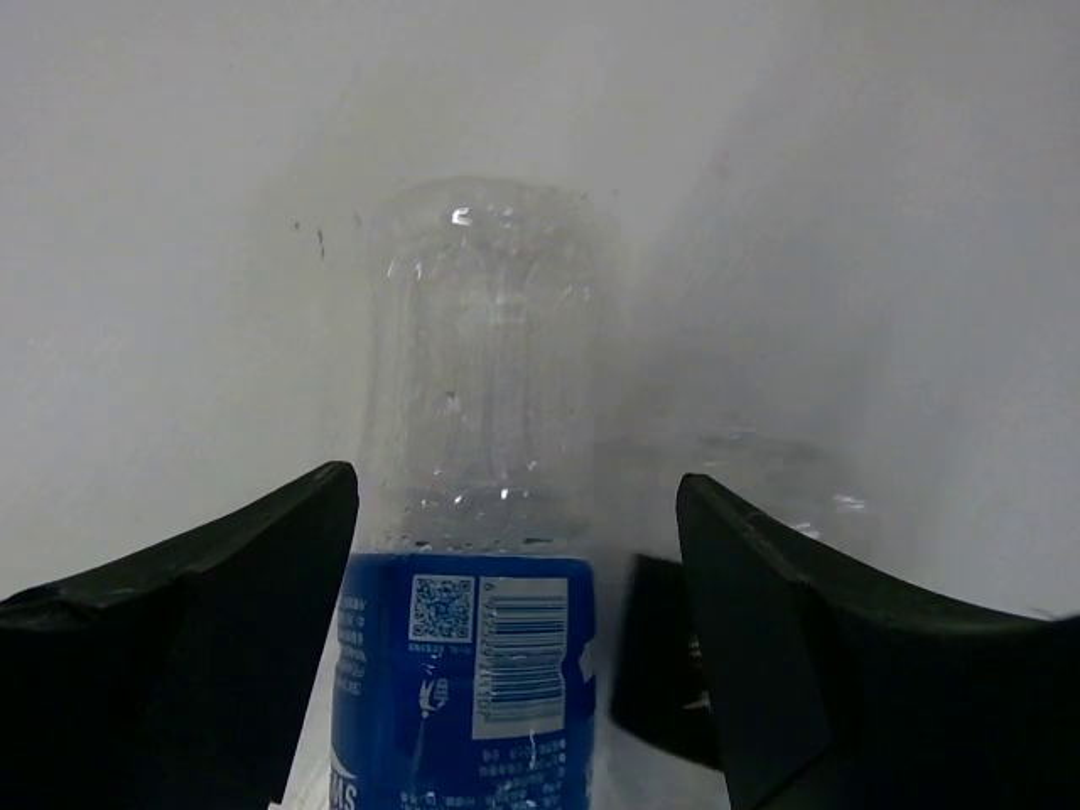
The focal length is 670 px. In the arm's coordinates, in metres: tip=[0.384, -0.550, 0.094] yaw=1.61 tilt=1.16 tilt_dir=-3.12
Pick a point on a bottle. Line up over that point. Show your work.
Bottle: at (463, 679)
Spot straight below the gripper: (517, 519)
Error right in the image ≈ -0.011 m
Error up in the image ≈ -0.042 m
Image right, in the arm's axes = (cos(yaw), sin(yaw)) = (cos(1.61), sin(1.61)) = (-0.039, 0.999)
Image up, in the arm's axes = (-sin(yaw), cos(yaw)) = (-0.999, -0.039)
Move = error right × image right + error up × image up = -0.011 × (-0.039, 0.999) + (-0.042) × (-0.999, -0.039) = (0.042, -0.009) m
Goal = tip + move = (0.384, -0.550) + (0.042, -0.009) = (0.426, -0.559) m
Length of the move = √(0.042² + (-0.009)²) = 0.043 m
Lined up before the move (within 0.02 m)? 0.043 ≥ 0.02, so no
